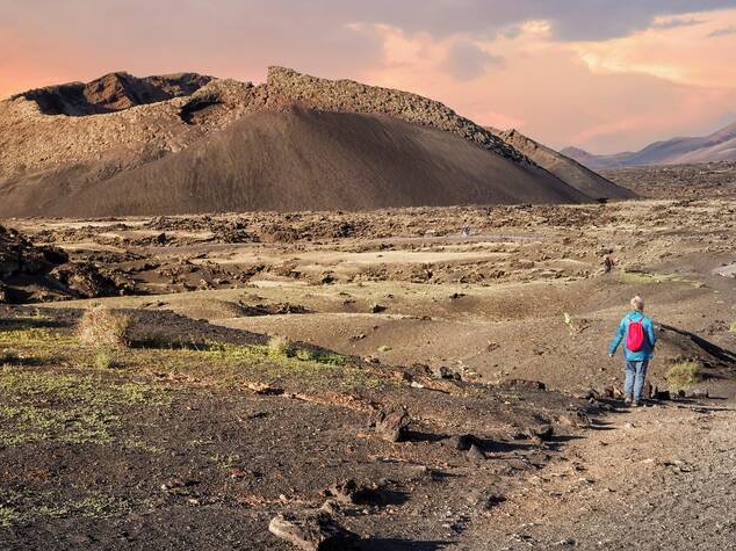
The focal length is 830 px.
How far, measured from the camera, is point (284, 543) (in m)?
6.01

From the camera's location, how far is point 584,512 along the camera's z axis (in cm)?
717

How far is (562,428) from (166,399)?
501cm

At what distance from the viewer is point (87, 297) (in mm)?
32867

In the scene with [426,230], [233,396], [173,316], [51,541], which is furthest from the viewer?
[426,230]

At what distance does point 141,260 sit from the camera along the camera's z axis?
48.1 meters

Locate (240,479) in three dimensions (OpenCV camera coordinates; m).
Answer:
(-1.15, 1.85, 7.51)

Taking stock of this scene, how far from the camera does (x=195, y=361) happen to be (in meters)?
13.1

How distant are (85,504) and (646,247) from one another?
45733mm

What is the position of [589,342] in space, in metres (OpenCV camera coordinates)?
(4.92, 1.50, 18.32)

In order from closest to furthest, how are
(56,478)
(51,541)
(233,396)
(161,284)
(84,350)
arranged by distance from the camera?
(51,541)
(56,478)
(233,396)
(84,350)
(161,284)

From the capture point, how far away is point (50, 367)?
38.9 feet

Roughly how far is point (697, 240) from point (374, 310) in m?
29.8

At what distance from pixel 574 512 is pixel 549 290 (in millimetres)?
23734

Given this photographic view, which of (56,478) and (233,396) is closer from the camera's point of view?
(56,478)

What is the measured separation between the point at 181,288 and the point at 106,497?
31367 millimetres

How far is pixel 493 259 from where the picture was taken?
45.3 metres

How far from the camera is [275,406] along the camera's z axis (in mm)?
10278

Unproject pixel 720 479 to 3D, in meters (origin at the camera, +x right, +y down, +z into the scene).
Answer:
(3.37, 1.95, 7.86)

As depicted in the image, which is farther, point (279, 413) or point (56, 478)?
point (279, 413)

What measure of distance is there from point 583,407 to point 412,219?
66905mm

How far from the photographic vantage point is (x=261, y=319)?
23.9 m

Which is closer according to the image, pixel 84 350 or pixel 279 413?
pixel 279 413
